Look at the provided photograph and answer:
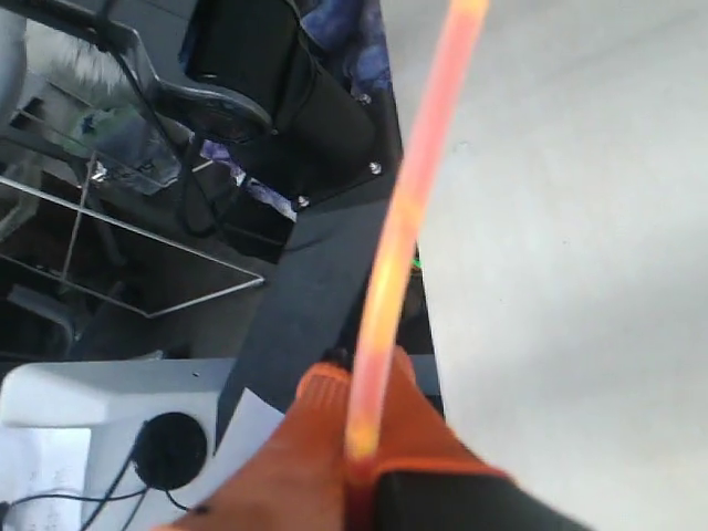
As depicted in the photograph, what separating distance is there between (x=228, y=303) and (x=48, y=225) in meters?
0.819

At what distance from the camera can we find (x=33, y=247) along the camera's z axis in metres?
1.939

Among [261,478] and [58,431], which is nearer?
[261,478]

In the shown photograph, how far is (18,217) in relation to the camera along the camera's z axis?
6.518 feet

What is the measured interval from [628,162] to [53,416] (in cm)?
51.9

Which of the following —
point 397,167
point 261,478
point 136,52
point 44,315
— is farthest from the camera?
point 44,315

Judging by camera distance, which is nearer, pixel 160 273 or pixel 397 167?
pixel 397 167

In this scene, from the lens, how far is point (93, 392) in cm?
51.8

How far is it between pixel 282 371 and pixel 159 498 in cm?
18.4

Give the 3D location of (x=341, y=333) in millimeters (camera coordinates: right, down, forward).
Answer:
(-9, 68, 412)

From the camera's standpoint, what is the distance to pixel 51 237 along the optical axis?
1.988m

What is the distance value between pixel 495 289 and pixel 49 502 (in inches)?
16.52

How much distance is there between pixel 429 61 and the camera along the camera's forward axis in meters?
0.476

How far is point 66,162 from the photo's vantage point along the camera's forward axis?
230.5cm

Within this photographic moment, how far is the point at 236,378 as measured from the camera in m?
0.515

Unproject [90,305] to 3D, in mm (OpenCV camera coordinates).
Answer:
(-894, 213, 1872)

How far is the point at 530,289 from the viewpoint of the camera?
0.347 m
